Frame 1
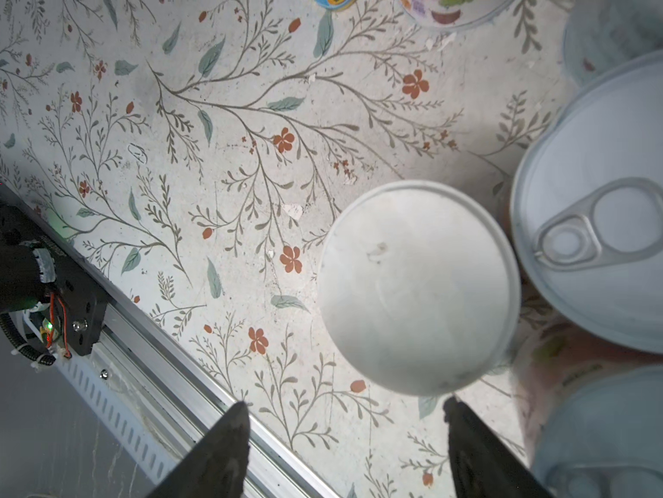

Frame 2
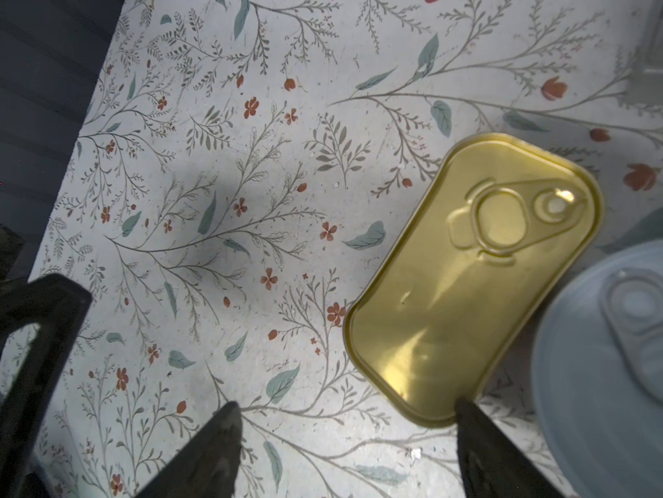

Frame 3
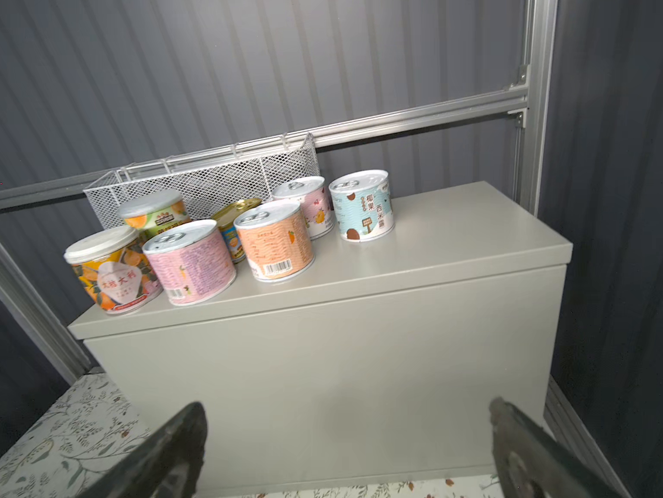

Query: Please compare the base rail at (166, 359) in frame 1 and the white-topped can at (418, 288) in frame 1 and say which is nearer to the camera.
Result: The white-topped can
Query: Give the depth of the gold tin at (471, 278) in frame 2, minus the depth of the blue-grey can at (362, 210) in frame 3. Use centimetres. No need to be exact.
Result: -23 centimeters
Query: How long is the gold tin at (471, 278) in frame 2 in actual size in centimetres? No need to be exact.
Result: 10 centimeters
